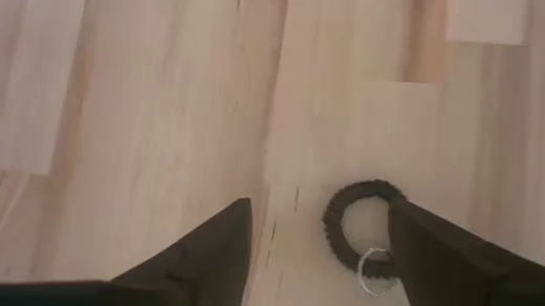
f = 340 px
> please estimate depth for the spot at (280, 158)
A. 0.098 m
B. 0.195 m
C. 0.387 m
B
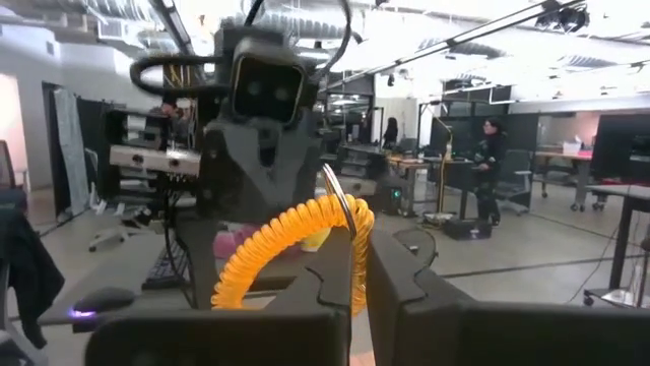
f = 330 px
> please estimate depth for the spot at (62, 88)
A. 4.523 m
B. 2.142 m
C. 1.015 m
A
